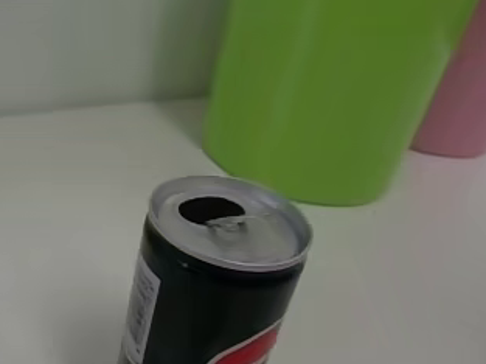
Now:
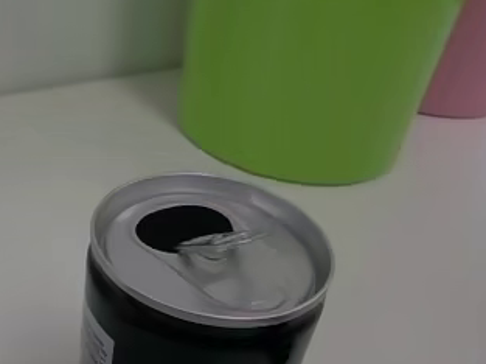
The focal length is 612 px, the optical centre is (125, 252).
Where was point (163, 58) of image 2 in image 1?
[193, 87]
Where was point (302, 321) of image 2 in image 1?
[288, 272]
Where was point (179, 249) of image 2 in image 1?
[207, 223]
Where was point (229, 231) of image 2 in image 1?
[242, 214]
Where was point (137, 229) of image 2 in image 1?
[179, 208]
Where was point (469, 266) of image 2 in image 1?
[443, 279]
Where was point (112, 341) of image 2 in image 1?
[159, 280]
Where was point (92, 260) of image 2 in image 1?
[148, 225]
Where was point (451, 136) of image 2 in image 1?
[442, 171]
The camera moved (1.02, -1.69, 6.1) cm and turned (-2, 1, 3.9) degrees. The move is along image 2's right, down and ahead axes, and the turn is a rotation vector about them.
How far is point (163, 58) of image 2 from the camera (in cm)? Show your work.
In image 1: (193, 87)
Lens distortion: small
Without the rotation = (193, 87) rotated by (2, -1, -3.9) degrees = (171, 60)
Shift in x = 171 - 163 = 8 px, too small to triangulate
Depth ≈ 46.8 cm
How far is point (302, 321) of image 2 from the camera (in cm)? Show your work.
In image 1: (288, 272)
Lens distortion: small
Without the rotation = (288, 272) rotated by (2, -1, -3.9) degrees = (277, 240)
Shift in y = 240 - 321 = -81 px
Pixels from centre = 240 - 252 = -12 px
Depth = (focal length × move down - pixels from centre × move ahead) / shift = (612 × (-1.69) - (-12) × 6.1) / (-81) = (-1034.28 - (-73.2)) / (-81) = -961.08 / (-81) = 11.9 cm
